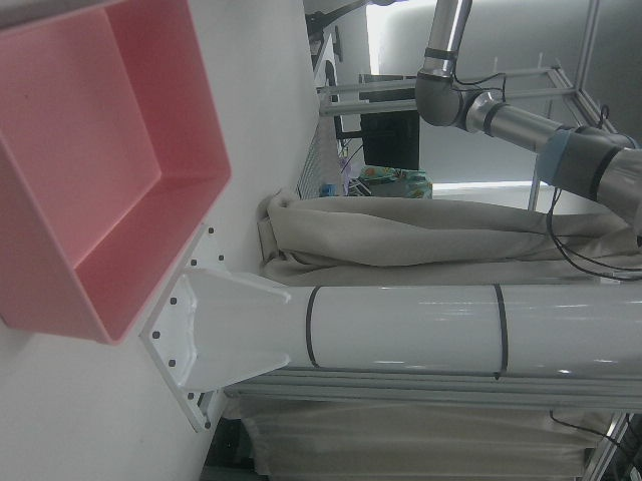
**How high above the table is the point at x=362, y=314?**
Its height is 27.0 cm.

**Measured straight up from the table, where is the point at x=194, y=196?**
It's 7.1 cm up.

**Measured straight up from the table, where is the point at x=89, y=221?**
Its height is 0.0 cm.

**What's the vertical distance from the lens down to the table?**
It's 34.1 cm up.

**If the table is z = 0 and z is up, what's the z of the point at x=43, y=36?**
Its height is 0.0 cm.

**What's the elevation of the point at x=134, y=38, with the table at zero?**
Its height is 2.8 cm.

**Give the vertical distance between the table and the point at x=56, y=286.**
Its height is 7.8 cm.

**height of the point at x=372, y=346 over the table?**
Its height is 28.3 cm.

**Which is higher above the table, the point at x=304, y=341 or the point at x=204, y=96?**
The point at x=304, y=341 is higher.

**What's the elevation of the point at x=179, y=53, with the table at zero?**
It's 7.8 cm up.

